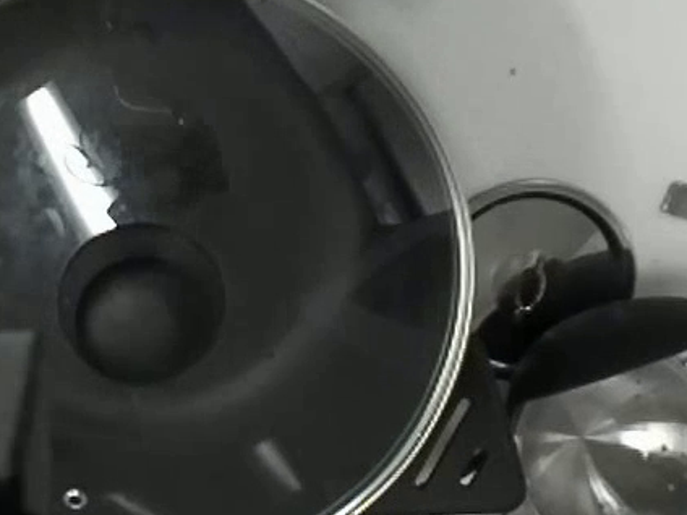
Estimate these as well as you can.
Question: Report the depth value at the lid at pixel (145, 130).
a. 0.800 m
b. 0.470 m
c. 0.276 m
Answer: b

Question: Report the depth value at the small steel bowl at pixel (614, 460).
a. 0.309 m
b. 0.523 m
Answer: b

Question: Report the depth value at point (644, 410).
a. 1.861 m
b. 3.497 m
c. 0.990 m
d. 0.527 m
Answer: d

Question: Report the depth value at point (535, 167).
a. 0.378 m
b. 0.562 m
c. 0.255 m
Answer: b

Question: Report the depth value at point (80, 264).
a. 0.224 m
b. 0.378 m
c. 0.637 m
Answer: b

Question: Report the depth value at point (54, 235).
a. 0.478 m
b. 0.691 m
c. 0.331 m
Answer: a

